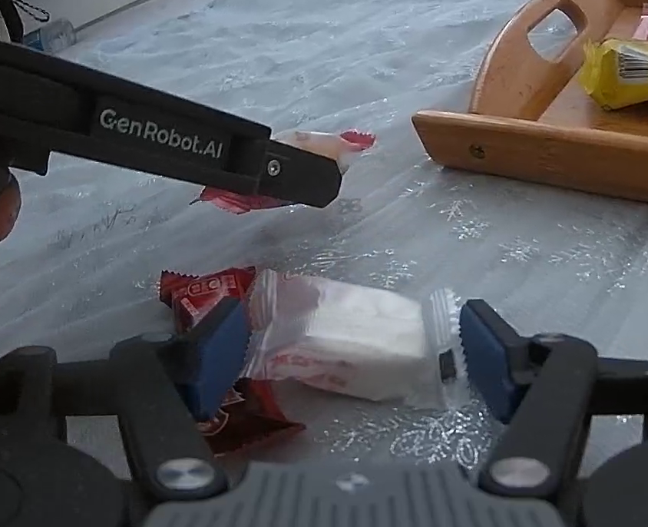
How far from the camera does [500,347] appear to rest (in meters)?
0.101

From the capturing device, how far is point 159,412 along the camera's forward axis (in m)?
0.074

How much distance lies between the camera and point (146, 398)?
0.078 metres

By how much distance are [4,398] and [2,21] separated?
88.7 centimetres

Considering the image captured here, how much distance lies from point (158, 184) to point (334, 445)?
0.635 ft

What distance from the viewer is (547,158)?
0.211 m

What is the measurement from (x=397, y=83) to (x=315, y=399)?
234 mm

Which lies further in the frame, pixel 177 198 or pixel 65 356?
pixel 177 198

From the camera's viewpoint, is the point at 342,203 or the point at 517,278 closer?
the point at 517,278

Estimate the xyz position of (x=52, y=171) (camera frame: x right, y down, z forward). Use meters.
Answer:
(-0.186, -0.057, 0.356)

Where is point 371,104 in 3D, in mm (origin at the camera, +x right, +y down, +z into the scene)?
(26, -87, 305)

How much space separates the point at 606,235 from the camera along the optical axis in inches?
7.33

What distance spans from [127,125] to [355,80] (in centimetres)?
25.1

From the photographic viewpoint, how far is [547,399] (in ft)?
0.246

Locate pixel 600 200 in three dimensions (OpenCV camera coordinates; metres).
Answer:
(0.107, -0.022, 0.203)

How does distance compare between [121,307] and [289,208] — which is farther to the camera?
[289,208]

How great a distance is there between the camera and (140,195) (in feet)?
0.949

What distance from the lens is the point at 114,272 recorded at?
236 mm

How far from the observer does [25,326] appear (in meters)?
0.220

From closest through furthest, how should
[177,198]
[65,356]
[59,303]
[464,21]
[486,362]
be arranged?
1. [486,362]
2. [65,356]
3. [59,303]
4. [177,198]
5. [464,21]

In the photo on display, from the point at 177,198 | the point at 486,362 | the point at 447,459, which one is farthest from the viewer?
the point at 177,198

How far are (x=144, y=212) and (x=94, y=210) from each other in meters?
0.037

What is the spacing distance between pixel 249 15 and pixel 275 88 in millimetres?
262
